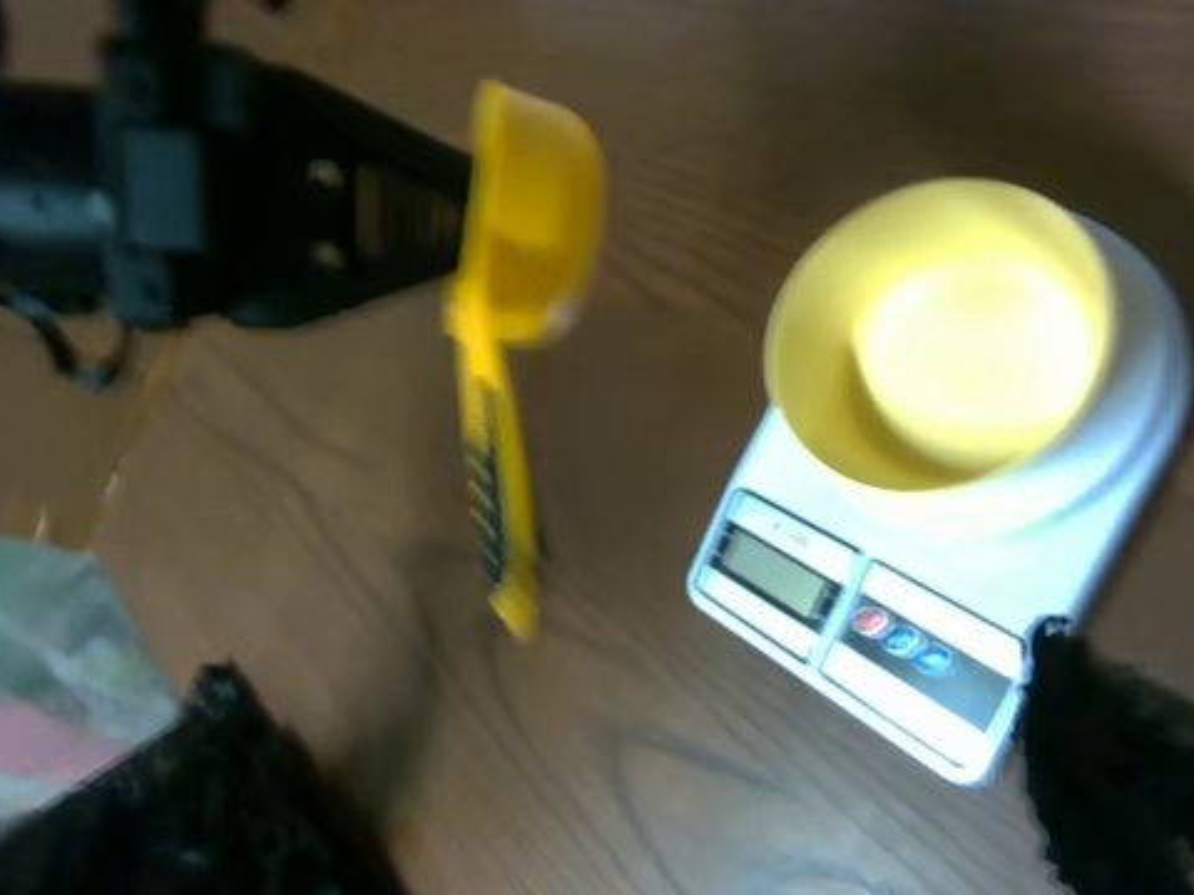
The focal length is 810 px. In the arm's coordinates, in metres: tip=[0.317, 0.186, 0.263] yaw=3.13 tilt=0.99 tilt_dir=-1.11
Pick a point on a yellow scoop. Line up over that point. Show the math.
Yellow scoop: pixel (536, 210)
Going straight down, the gripper lands at: (1033, 776)
Offset right in the picture: about -0.043 m
Offset up in the picture: about 0.117 m
Picture right, in the arm's axes = (cos(yaw), sin(yaw)) = (cos(3.13), sin(3.13)) = (-1.000, 0.012)
Picture up, in the arm's axes = (-sin(yaw), cos(yaw)) = (-0.012, -1.000)
Move = offset right * picture right + offset up * picture up = -0.043 * (-1.000, 0.012) + 0.117 * (-0.012, -1.000) = (0.042, -0.118) m
New position = tip + move = (0.317, 0.186) + (0.042, -0.118) = (0.359, 0.068) m
Distance to move = sqrt(0.042^2 + (-0.118)^2) = 0.125 m
Already lined up (within 0.02 m)? 0.125 >= 0.02, so no
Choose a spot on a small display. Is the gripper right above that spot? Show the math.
Small display: pixel (752, 560)
Going straight down, the gripper lands at: (1033, 776)
Offset right in the picture: about -0.099 m
Offset up in the picture: about 0.093 m
Picture right, in the arm's axes = (cos(yaw), sin(yaw)) = (cos(3.13), sin(3.13)) = (-1.000, 0.012)
Picture up, in the arm's axes = (-sin(yaw), cos(yaw)) = (-0.012, -1.000)
Move = offset right * picture right + offset up * picture up = -0.099 * (-1.000, 0.012) + 0.093 * (-0.012, -1.000) = (0.098, -0.094) m
New position = tip + move = (0.317, 0.186) + (0.098, -0.094) = (0.415, 0.092) m
Distance to move = sqrt(0.098^2 + (-0.094)^2) = 0.136 m
Lined up (within 0.02 m)? 0.136 >= 0.02, so no
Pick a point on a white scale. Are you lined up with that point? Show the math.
White scale: pixel (889, 587)
Going straight down, the gripper lands at: (1033, 776)
Offset right in the picture: about -0.038 m
Offset up in the picture: about 0.072 m
Picture right, in the arm's axes = (cos(yaw), sin(yaw)) = (cos(3.13), sin(3.13)) = (-1.000, 0.012)
Picture up, in the arm's axes = (-sin(yaw), cos(yaw)) = (-0.012, -1.000)
Move = offset right * picture right + offset up * picture up = -0.038 * (-1.000, 0.012) + 0.072 * (-0.012, -1.000) = (0.037, -0.072) m
New position = tip + move = (0.317, 0.186) + (0.037, -0.072) = (0.354, 0.114) m
Distance to move = sqrt(0.037^2 + (-0.072)^2) = 0.081 m
Lined up (within 0.02 m)? 0.081 >= 0.02, so no
